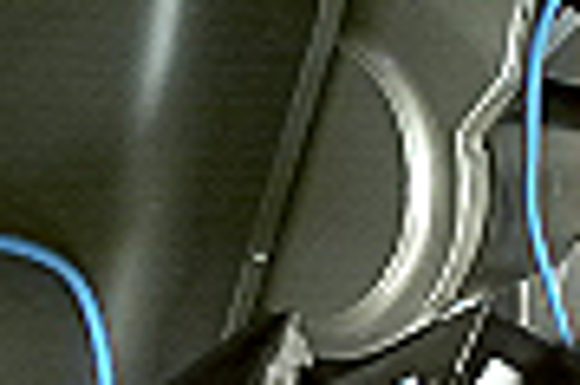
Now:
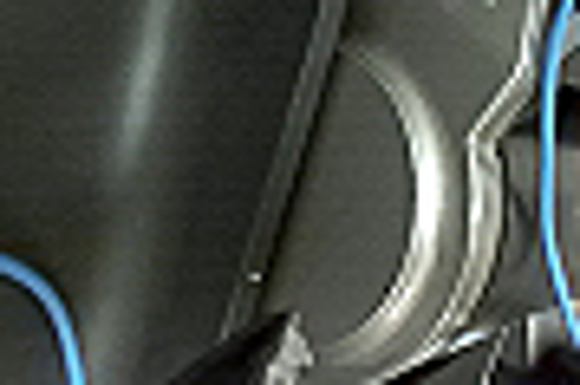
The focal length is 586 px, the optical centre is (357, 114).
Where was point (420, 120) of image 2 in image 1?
[413, 116]
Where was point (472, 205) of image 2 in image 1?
[460, 195]
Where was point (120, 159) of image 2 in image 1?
[132, 150]
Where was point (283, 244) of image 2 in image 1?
[286, 226]
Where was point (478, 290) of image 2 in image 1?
[466, 269]
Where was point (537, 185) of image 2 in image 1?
[523, 171]
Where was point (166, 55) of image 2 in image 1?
[173, 52]
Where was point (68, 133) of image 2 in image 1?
[85, 129]
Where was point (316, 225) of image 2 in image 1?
[317, 209]
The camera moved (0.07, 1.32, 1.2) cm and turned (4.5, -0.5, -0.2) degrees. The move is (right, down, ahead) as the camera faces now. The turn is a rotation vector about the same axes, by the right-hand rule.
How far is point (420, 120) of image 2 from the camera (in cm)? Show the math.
In image 1: (413, 116)
Lens distortion: small
With the camera's turn undone = (413, 116) rotated by (-4.5, 0.5, 0.2) degrees = (418, 162)
Disparity in y = 162 - 120 = 42 px
Pixels from centre = 162 - 114 = 48 px
Depth = (focal length · move down - pixels from centre · move ahead) / disparity = (586 · 1.32 - 48 · 1.2) / 42 = (773.52 - 57.6) / 42 = 715.92 / 42 = 17.0 cm
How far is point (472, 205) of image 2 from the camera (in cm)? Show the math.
In image 1: (460, 195)
Lens distortion: small
With the camera's turn undone = (460, 195) rotated by (-4.5, 0.5, 0.2) degrees = (466, 243)
Disparity in y = 243 - 205 = 38 px
Pixels from centre = 243 - 114 = 129 px
Depth = (focal length · move down - pixels from centre · move ahead) / disparity = (586 · 1.32 - 129 · 1.2) / 38 = (773.52 - 154.8) / 38 = 618.72 / 38 = 16.3 cm
